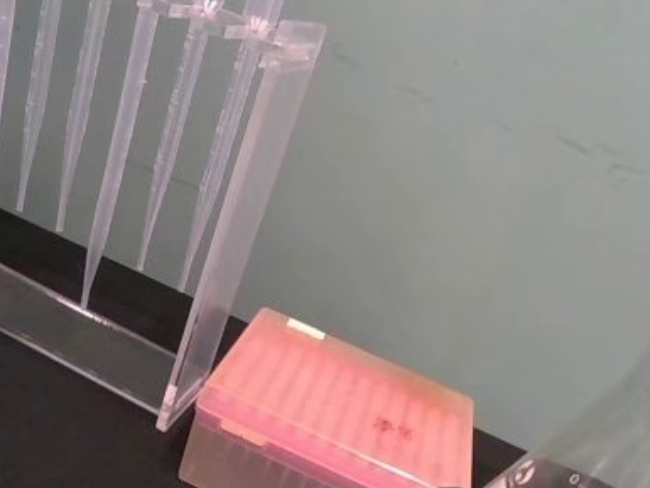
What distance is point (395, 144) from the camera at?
64.5cm

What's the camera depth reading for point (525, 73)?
60.1cm

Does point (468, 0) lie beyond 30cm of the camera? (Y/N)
Y

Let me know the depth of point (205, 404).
26.3cm

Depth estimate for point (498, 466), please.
37.6cm

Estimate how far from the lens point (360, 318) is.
71.1cm

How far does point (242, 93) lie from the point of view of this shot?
26.6cm

